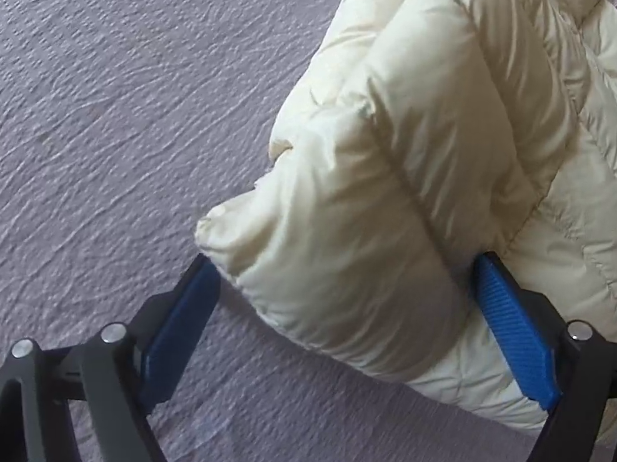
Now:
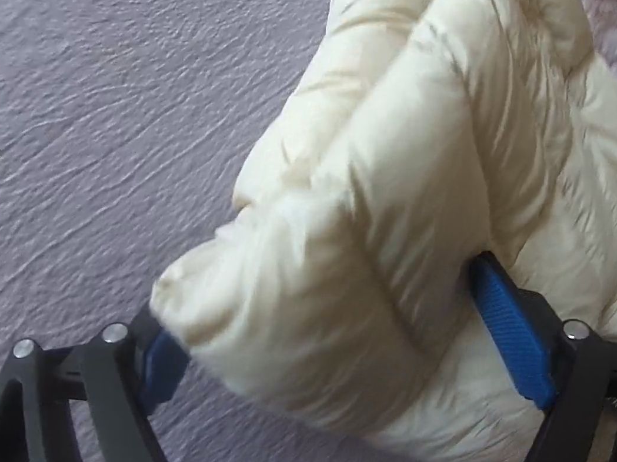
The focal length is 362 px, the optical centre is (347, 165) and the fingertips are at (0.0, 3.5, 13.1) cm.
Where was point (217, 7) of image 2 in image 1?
out of view
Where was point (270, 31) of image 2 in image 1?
[290, 8]
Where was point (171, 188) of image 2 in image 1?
[211, 152]
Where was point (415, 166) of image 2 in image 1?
[427, 79]
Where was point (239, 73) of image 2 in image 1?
[265, 46]
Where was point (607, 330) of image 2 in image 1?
out of view
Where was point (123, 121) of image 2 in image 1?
[161, 96]
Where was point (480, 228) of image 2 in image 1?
[504, 151]
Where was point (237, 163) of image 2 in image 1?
[271, 121]
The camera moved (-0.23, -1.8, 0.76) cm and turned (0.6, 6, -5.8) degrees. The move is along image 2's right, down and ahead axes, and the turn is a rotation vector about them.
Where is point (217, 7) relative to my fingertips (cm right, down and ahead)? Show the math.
Same point in image 1: out of view, so can't triangulate
Estimated depth ≈ 14.4 cm
Right of the camera ≈ -5.8 cm
Down from the camera ≈ -7.0 cm
Offset = (right, down, depth) − fingertips = (-5.8, -7.0, 14.4) − (0.0, 3.5, 13.1) = (-5.8, -10.5, 1.3) cm
Between the fingers? no
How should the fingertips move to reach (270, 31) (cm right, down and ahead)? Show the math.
Same point in image 1: (290, 8)
Lens distortion: too large to triangulate
Estimated depth ≈ 15.8 cm
Right of the camera ≈ -3.6 cm
Down from the camera ≈ -6.2 cm
Offset = (right, down, depth) − fingertips = (-3.6, -6.2, 15.8) − (0.0, 3.5, 13.1) = (-3.6, -9.7, 2.7) cm
Between the fingers? no
